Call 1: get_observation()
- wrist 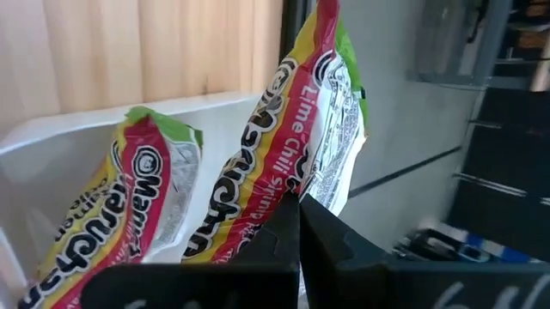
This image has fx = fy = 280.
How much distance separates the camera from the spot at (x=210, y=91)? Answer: Roughly 0.25 m
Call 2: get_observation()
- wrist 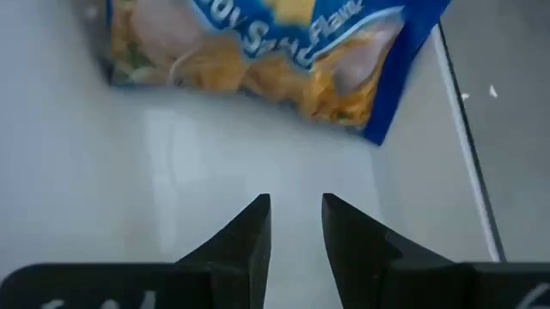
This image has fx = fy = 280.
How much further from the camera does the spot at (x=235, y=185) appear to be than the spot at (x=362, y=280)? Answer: Roughly 0.07 m
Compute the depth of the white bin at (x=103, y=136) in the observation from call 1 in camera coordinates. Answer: Roughly 0.20 m
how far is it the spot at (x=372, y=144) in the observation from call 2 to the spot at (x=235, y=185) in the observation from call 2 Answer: Roughly 0.08 m
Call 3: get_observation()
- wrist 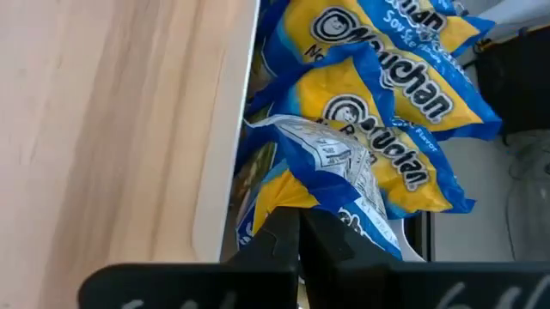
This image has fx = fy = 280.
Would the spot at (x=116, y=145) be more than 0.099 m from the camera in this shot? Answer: Yes
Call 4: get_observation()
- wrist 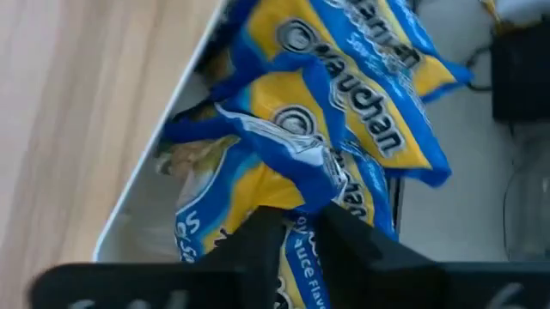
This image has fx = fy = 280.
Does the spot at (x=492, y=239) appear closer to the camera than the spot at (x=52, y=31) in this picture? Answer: No
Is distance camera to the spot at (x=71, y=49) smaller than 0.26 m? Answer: Yes
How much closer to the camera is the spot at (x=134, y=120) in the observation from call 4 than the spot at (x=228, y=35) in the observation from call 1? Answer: 0.06 m
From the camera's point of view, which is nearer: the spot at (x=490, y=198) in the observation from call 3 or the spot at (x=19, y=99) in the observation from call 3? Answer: The spot at (x=19, y=99) in the observation from call 3
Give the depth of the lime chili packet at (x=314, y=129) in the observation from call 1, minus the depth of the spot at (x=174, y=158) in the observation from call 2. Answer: -0.03 m
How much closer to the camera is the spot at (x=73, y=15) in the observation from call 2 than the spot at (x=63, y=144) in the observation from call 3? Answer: 0.02 m
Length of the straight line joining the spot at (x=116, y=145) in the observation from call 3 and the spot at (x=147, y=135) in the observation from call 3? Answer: Roughly 0.02 m
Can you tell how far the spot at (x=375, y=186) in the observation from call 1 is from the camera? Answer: Roughly 2.32 m
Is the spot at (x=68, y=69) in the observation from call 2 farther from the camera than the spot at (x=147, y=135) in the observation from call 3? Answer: No
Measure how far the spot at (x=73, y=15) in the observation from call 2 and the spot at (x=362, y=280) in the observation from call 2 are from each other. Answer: Roughly 0.17 m
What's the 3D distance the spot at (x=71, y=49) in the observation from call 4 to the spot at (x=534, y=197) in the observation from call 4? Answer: Roughly 2.88 m
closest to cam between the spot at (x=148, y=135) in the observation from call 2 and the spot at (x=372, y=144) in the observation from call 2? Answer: The spot at (x=148, y=135) in the observation from call 2
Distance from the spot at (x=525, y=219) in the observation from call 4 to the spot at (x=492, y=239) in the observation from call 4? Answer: Roughly 0.45 m
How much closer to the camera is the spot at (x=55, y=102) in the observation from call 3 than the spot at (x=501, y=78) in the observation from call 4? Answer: 1.60 m
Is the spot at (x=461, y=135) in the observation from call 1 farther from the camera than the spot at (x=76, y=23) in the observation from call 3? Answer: Yes
